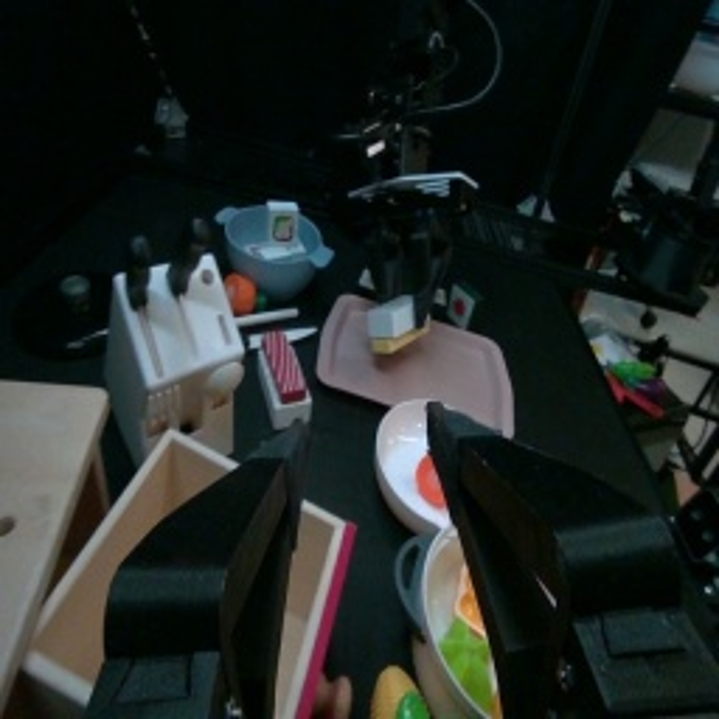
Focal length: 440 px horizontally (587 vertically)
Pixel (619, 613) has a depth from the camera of 2.8 inches.
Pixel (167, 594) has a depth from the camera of 2.7 inches.
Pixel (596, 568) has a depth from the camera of 2.8 inches.
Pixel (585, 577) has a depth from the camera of 2.8 inches.
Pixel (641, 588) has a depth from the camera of 2.8 inches.
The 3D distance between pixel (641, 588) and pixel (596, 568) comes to 0.3 inches.
